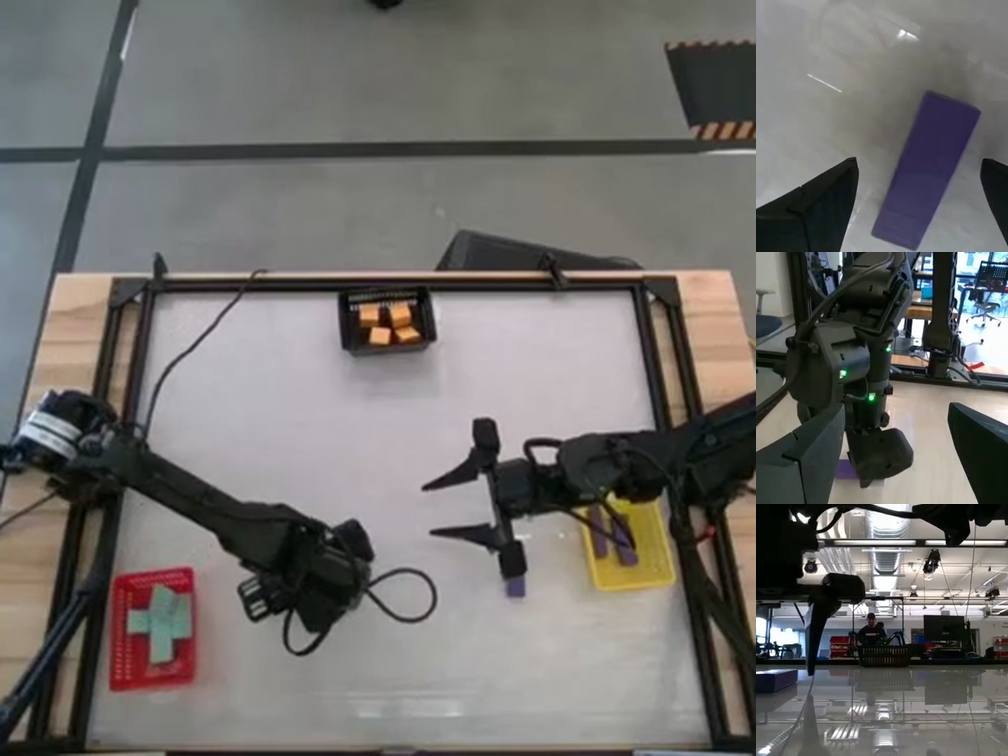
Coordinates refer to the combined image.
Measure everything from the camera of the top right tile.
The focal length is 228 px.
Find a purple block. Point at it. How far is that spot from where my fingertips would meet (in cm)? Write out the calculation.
Where the fingertips would meet: pixel (921, 167), depth ≈ 11.0 cm
Purple block: pixel (927, 169), depth ≈ 10.4 cm
Forward = object depth - fingertip depth = 10.4 - 11.0 = -0.6 cm
Right of the fingertips ≈ 0.3 cm
Down from the fingertips ≈ 0.0 cm
Total distance = sqrt(forward^2 + right^2 + down^2) = sqrt((-0.6)^2 + 0.3^2 + 0.0^2) = 0.7 cm
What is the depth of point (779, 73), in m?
0.117
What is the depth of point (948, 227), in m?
0.123
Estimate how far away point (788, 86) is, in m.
0.118
